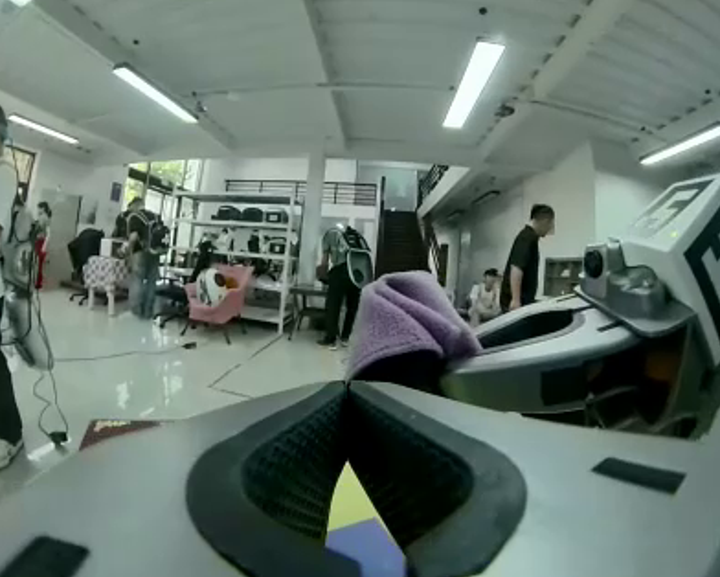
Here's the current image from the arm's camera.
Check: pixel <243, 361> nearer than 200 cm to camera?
no
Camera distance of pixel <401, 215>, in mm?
5240 mm
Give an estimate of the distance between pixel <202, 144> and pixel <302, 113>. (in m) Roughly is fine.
2.07 m
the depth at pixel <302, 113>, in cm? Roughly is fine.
320 cm
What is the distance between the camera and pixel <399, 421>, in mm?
82 mm
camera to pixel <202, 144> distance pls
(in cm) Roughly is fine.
391 cm
